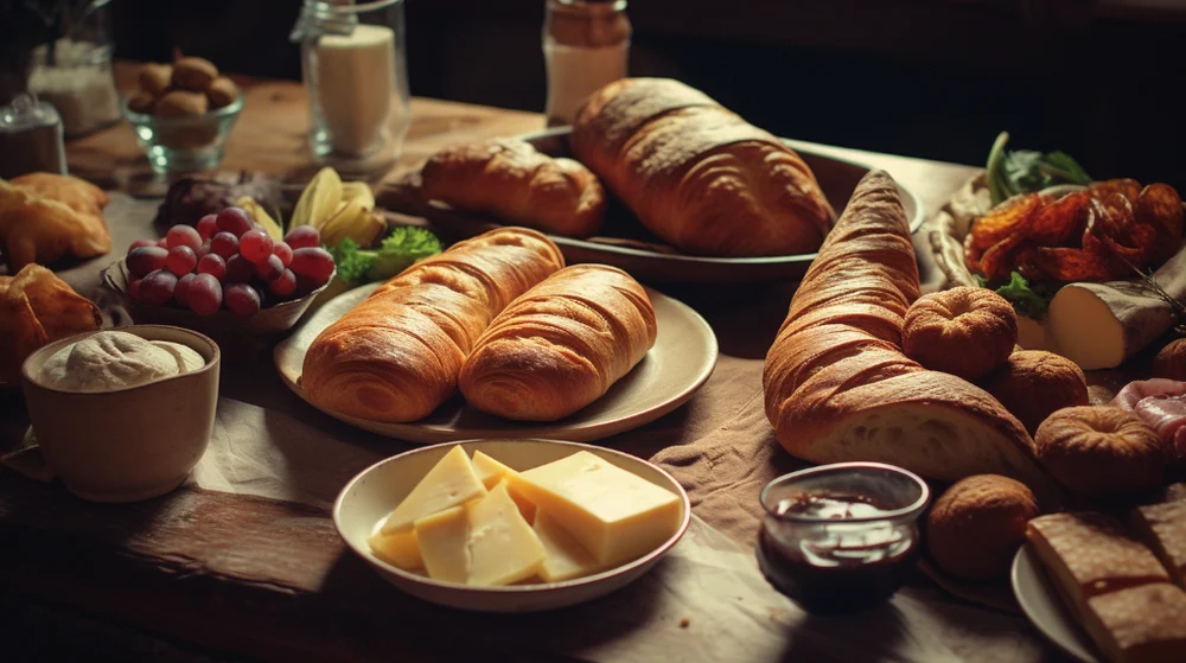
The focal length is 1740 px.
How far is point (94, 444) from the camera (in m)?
0.927
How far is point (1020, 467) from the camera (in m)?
0.922
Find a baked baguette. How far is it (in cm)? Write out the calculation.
Position in the image: (869, 367)
Edge pixels: (820, 250), (945, 480)
Span in the image = sqrt((945 - 820)^2 + (480 - 250)^2) = 262 px
Physical span: about 14.5 cm
Distance = focal length * physical span / span in the image = 1740 * 14.5 / 262 = 96.3 cm
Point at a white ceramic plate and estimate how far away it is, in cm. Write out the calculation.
Position in the image: (591, 422)
Edge pixels: (285, 383), (712, 373)
Span in the image = sqrt((712 - 285)^2 + (383 - 373)^2) = 427 px
Physical span: about 26.1 cm
Distance = focal length * physical span / span in the image = 1740 * 26.1 / 427 = 106.4 cm
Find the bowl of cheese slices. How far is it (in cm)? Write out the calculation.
Position in the image: (511, 522)
Edge pixels: (337, 522), (689, 518)
Span in the image = sqrt((689 - 337)^2 + (522 - 518)^2) = 352 px
Physical span: about 17.7 cm
Distance = focal length * physical span / span in the image = 1740 * 17.7 / 352 = 87.5 cm
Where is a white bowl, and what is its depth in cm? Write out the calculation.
Position in the image: (515, 454)
Edge pixels: (333, 511), (678, 540)
Span in the image = sqrt((678 - 333)^2 + (540 - 511)^2) = 346 px
Physical span: about 17.8 cm
Distance = focal length * physical span / span in the image = 1740 * 17.8 / 346 = 89.5 cm
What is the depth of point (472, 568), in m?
0.853
